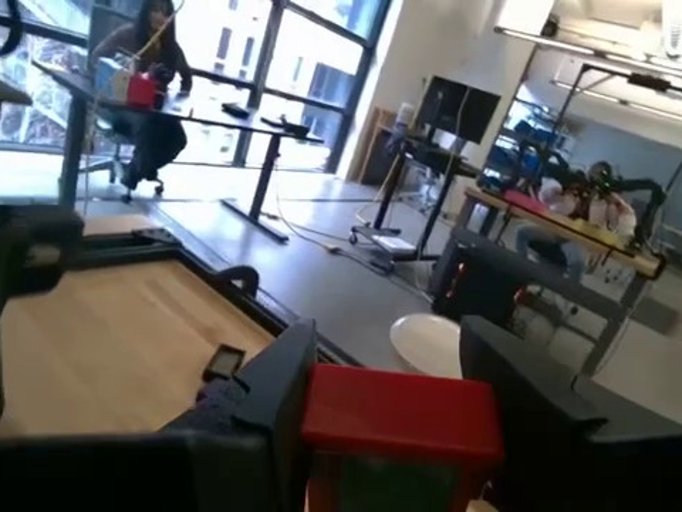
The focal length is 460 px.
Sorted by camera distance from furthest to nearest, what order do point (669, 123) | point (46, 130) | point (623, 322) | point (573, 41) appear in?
point (573, 41)
point (669, 123)
point (46, 130)
point (623, 322)

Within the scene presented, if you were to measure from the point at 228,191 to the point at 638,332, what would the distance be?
3906 mm

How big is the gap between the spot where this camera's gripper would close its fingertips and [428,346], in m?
0.324

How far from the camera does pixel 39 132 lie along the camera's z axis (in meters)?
3.097

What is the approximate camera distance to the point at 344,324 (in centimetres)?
257.9

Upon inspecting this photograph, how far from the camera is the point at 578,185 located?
3.172 metres

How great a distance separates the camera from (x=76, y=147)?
2.422 m

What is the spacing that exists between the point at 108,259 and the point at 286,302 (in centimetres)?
192.0

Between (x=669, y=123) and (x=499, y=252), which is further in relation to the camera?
(x=669, y=123)

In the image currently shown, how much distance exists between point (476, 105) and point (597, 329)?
1689mm

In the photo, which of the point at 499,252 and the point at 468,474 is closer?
the point at 468,474

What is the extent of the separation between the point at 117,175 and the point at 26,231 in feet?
11.247

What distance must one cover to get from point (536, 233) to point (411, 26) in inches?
108.85

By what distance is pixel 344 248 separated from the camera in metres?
3.727

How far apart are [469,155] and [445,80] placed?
2.148 ft

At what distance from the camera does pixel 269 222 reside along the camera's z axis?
3718mm

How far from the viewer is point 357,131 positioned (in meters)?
5.145

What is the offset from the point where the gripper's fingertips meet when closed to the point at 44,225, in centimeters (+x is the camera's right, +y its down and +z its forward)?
(-15.8, -3.3, 11.8)

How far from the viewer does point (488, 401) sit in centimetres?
8.2

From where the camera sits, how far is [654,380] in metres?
3.223

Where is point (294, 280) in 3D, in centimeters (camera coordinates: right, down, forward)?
(-28.7, 15.5, 289.9)

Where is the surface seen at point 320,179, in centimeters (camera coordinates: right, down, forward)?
(-23.3, -87.2, 529.5)

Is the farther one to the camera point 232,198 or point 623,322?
point 232,198

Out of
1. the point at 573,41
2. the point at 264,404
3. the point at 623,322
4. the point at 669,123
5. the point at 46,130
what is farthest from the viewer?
the point at 573,41

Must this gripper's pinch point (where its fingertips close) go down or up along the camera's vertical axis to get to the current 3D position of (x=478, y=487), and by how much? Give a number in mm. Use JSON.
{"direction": "down", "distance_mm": 22}

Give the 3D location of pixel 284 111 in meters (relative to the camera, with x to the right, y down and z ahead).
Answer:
(-0.564, -1.455, 4.654)

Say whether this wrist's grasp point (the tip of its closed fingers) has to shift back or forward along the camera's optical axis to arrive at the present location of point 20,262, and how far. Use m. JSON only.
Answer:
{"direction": "forward", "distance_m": 0.107}
